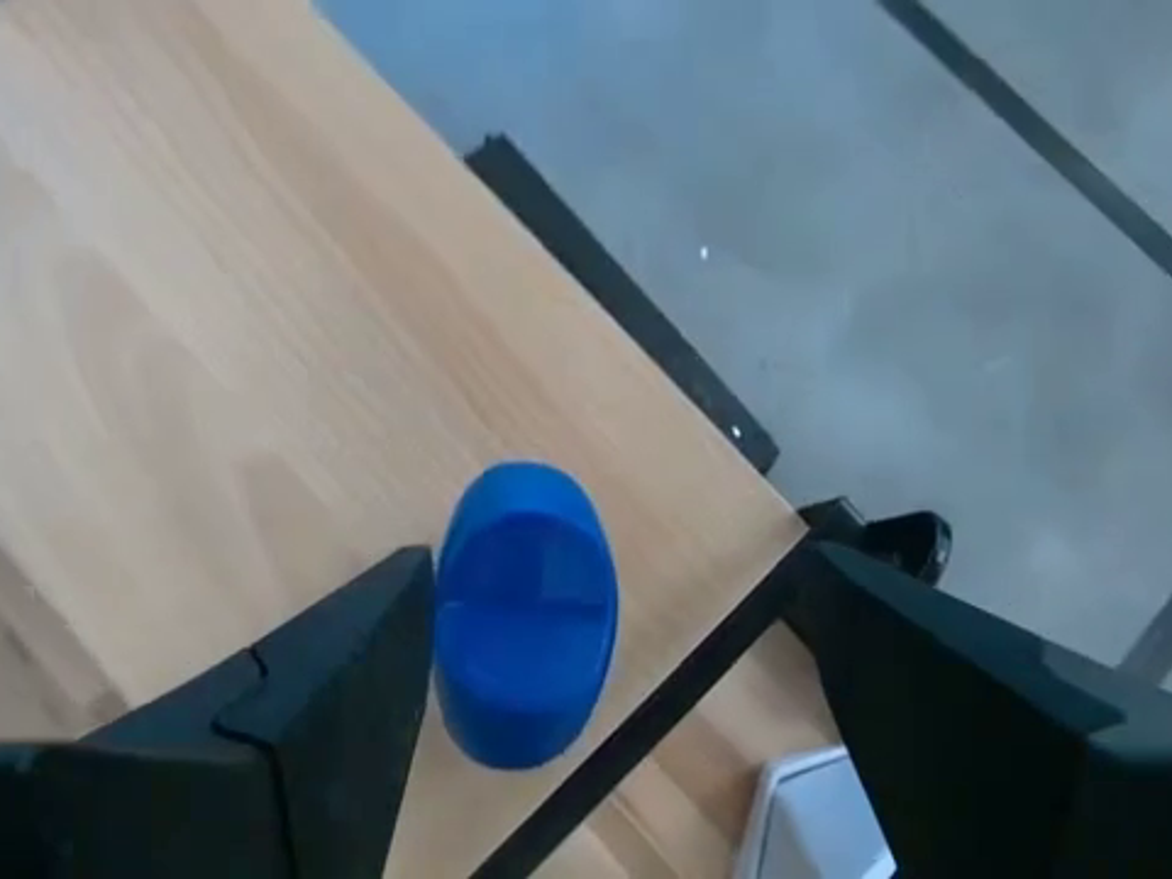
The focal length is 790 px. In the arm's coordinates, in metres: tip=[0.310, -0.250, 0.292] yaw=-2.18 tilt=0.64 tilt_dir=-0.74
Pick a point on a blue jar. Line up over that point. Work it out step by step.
Blue jar: pixel (523, 614)
Going straight down, the gripper lands at: (582, 605)
Error right in the image ≈ -0.013 m
Error up in the image ≈ -0.003 m
Image right, in the arm's axes = (cos(yaw), sin(yaw)) = (cos(-2.18), sin(-2.18)) = (-0.572, -0.820)
Image up, in the arm's axes = (-sin(yaw), cos(yaw)) = (0.820, -0.572)
Move = error right × image right + error up × image up = -0.013 × (-0.572, -0.820) + (-0.003) × (0.820, -0.572) = (0.005, 0.012) m
New position = tip + move = (0.310, -0.250) + (0.005, 0.012) = (0.315, -0.238) m
Length of the move = √(0.005² + 0.012²) = 0.013 m
Already lined up (within 0.02 m)? 0.013 < 0.02, so yes
